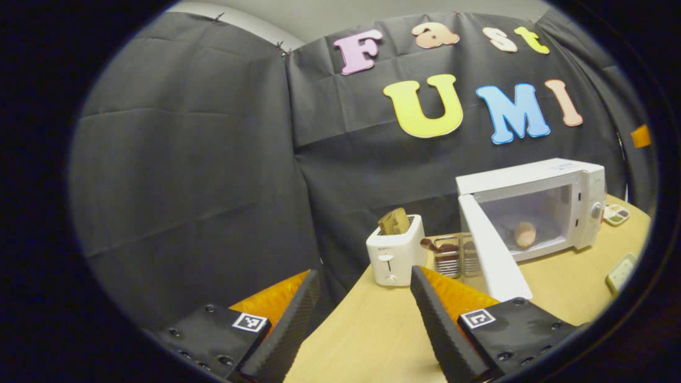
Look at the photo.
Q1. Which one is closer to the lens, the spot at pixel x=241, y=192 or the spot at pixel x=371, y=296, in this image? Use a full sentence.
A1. Comparing the spot at pixel x=241, y=192 with the spot at pixel x=371, y=296, the nearer to the camera is the spot at pixel x=371, y=296.

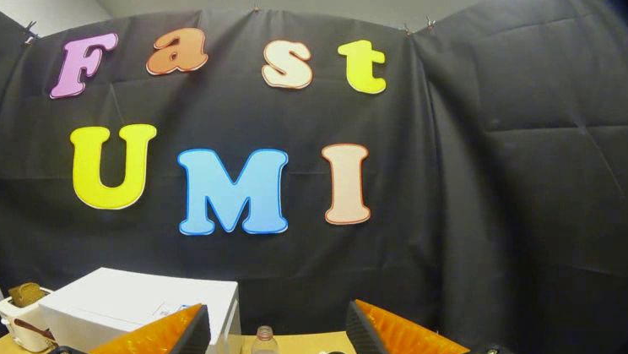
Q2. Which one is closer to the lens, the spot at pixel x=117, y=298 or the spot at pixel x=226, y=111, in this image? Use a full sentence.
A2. Comparing the spot at pixel x=117, y=298 with the spot at pixel x=226, y=111, the nearer to the camera is the spot at pixel x=117, y=298.

